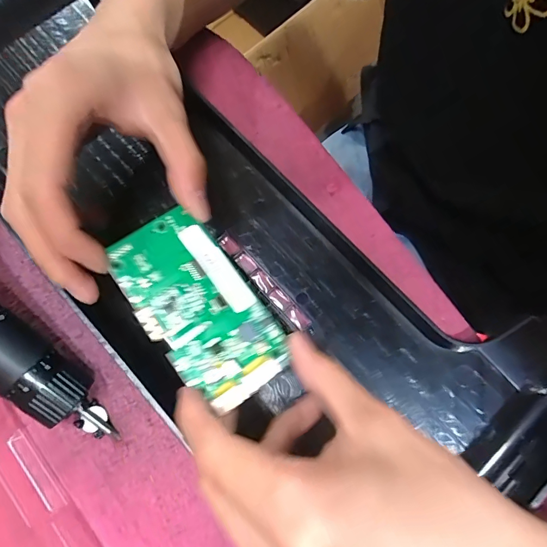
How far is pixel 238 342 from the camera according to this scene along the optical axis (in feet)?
0.614

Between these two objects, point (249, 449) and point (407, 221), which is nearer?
point (249, 449)

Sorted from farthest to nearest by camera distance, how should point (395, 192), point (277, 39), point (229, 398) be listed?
point (277, 39) > point (395, 192) > point (229, 398)

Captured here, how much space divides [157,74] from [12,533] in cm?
25.8

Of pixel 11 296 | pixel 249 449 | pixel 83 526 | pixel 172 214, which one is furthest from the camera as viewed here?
pixel 11 296

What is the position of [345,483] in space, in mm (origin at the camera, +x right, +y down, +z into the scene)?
(22, 64, 121)

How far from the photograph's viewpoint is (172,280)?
190 millimetres

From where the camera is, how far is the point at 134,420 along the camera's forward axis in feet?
0.761

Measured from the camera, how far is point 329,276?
24.5 centimetres

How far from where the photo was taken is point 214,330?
18.8 centimetres

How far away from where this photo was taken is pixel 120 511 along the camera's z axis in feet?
0.724

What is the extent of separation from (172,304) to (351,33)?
69.3cm

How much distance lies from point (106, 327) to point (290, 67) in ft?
1.970

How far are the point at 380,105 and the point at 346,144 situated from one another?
0.125m

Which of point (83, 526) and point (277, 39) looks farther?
point (277, 39)

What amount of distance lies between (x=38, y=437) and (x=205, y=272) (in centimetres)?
14.3

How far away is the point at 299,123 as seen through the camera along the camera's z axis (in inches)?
10.92

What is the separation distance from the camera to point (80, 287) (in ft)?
0.620

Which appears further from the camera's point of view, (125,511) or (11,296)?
(11,296)

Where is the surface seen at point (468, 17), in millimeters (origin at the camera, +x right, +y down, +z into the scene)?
(133, -174, 269)

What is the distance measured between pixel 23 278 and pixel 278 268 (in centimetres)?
16.2

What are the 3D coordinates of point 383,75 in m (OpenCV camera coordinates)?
(0.093, -0.168, 0.336)

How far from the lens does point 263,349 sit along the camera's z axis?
0.612 ft
